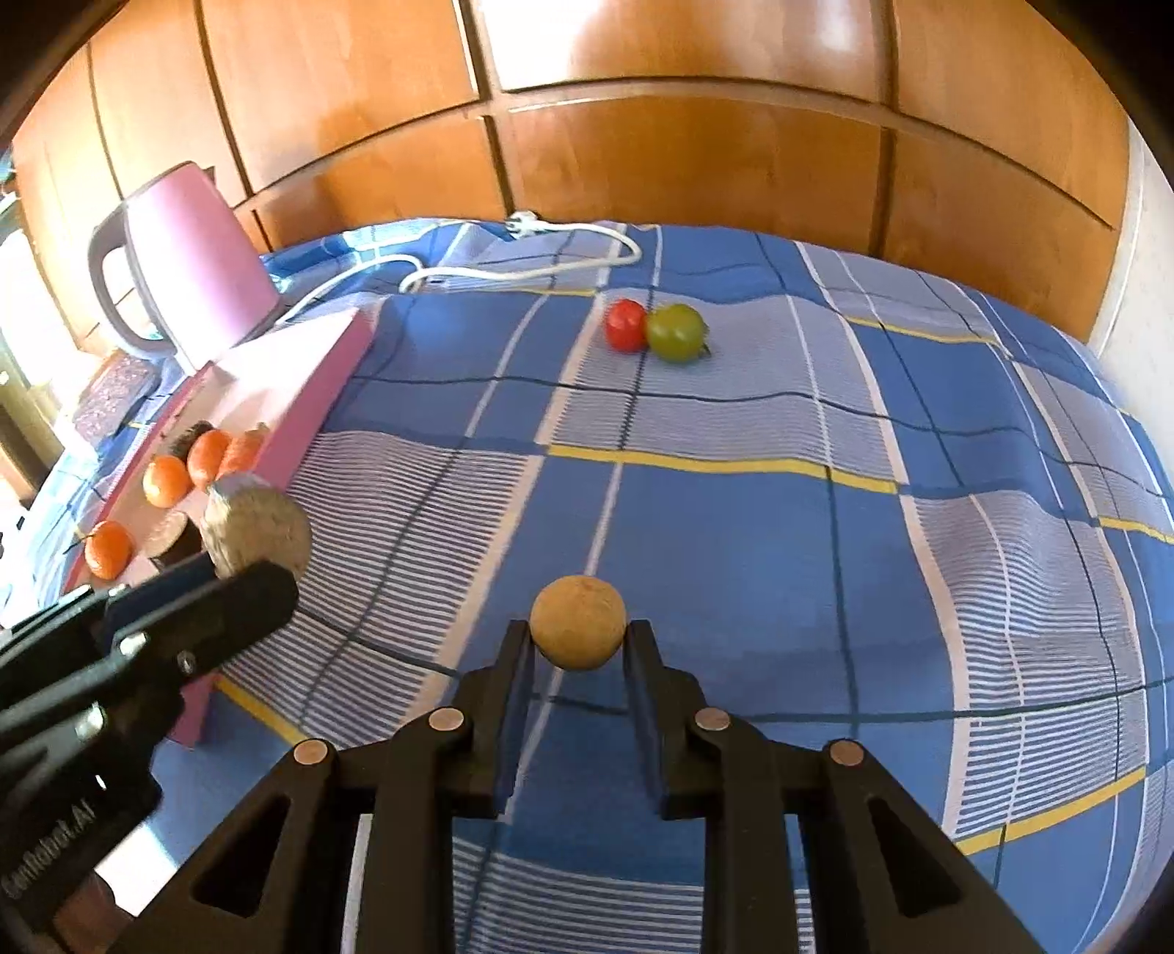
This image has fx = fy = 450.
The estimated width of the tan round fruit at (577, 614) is 2.5 centimetres.
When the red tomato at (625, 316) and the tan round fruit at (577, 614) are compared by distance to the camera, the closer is the tan round fruit.
